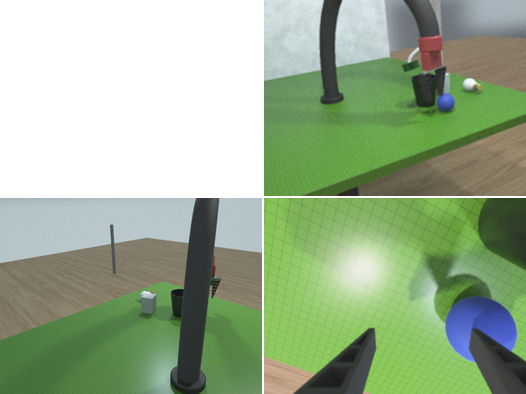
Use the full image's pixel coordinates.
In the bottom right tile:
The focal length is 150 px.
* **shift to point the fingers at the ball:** Right by 4 centimetres and up by 1 centimetre
